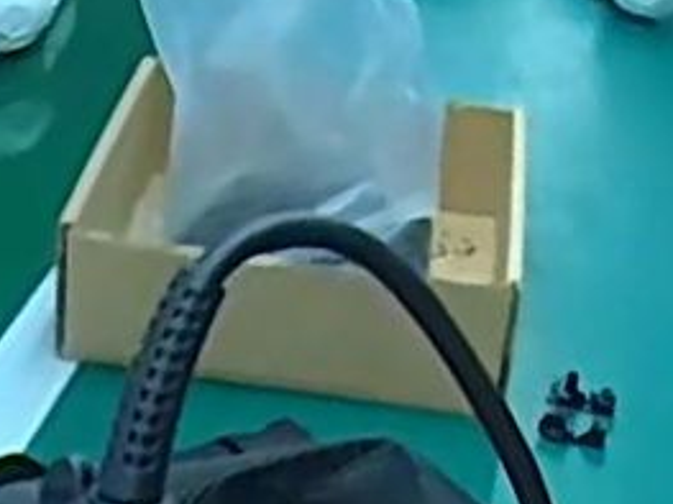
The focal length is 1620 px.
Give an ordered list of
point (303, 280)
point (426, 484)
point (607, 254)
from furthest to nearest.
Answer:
1. point (607, 254)
2. point (303, 280)
3. point (426, 484)

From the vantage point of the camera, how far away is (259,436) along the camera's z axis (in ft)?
2.213

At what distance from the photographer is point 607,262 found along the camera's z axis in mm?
894

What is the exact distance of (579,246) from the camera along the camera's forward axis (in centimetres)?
90.4

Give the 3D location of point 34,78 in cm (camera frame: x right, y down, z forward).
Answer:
(-20.2, -11.6, 108.4)

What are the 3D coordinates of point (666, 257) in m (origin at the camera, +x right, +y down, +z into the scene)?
(0.182, 0.003, 0.893)

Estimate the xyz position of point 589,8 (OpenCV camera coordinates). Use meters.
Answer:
(0.187, -0.180, 1.191)

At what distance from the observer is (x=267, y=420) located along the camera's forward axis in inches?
26.97

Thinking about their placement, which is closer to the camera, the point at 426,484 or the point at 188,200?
the point at 426,484

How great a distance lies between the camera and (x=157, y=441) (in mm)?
281

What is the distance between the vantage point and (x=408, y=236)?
29.96 inches

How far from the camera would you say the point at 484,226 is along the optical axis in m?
0.847

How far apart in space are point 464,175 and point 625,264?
0.357 ft

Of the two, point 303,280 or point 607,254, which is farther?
point 607,254

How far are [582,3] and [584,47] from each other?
0.096 m

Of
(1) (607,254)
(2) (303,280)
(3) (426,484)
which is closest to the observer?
(3) (426,484)

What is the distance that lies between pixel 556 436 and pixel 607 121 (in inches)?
14.10

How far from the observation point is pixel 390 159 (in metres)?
0.706

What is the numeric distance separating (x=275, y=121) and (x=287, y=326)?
109mm

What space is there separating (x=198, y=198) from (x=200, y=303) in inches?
19.81

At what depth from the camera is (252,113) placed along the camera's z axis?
77.2cm

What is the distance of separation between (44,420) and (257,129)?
0.576 feet
